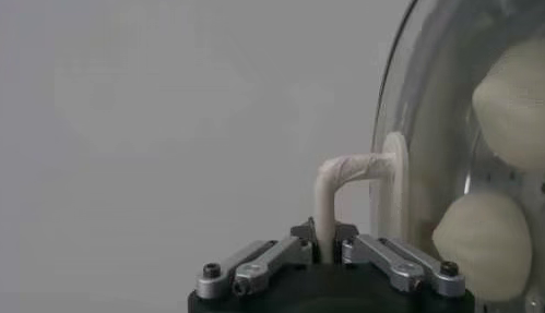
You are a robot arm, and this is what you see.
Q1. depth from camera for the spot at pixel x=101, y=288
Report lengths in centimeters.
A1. roughly 49.1 centimeters

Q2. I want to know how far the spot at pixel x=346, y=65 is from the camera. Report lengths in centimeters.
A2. roughly 46.7 centimeters

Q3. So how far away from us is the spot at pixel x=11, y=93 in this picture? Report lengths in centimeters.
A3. roughly 47.9 centimeters

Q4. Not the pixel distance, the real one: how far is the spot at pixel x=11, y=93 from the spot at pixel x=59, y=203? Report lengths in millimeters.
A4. roughly 153 millimeters

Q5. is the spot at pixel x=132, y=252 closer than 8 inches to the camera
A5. no

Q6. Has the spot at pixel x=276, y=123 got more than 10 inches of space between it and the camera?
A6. yes

